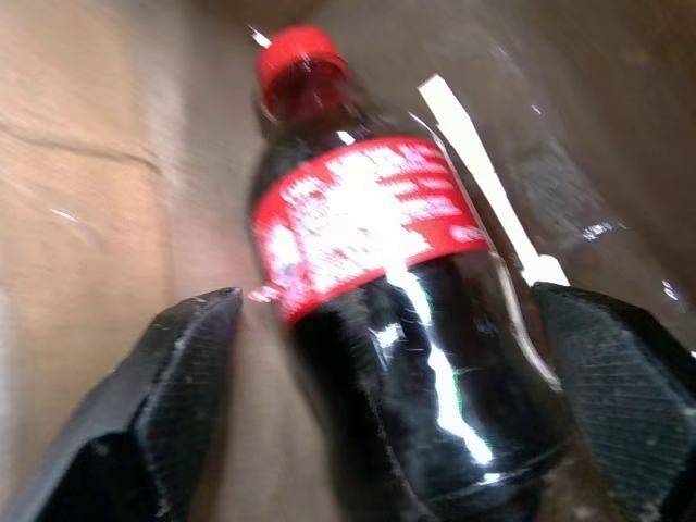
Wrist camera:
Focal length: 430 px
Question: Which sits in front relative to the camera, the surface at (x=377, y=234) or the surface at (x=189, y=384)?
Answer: the surface at (x=189, y=384)

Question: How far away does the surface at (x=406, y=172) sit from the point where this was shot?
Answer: 9.9 cm

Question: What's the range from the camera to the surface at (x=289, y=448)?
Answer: 10.4 cm

